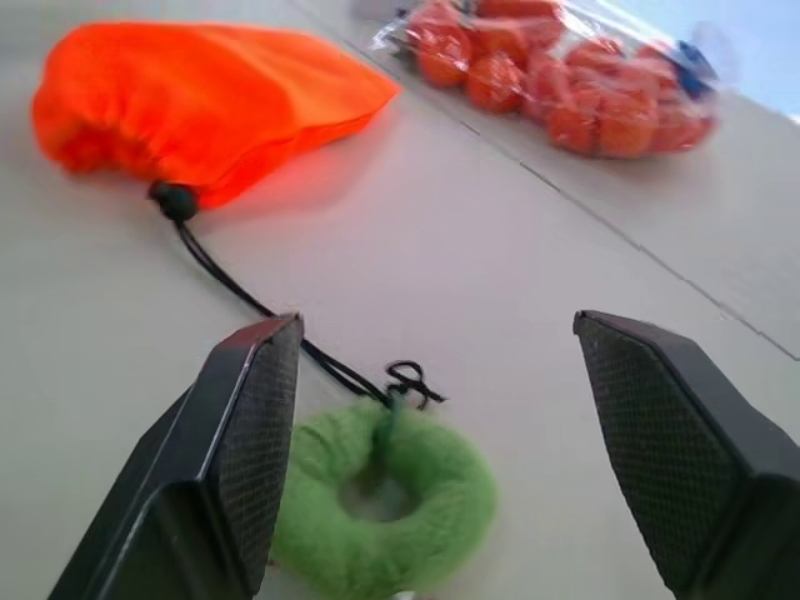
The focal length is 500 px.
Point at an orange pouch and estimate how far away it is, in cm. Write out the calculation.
Pixel: (204, 106)
Endpoints: (32, 105), (364, 126)
Apparent size = √((364 − 32)² + (126 − 105)²) = 333 px
Physical size ≈ 15.9 cm
Distance from the camera = focal length × physical size ÷ apparent size = 500 × 15.9 ÷ 333 = 23.9 cm
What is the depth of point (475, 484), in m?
0.146
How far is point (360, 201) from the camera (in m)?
0.248
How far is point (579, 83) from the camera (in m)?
0.326
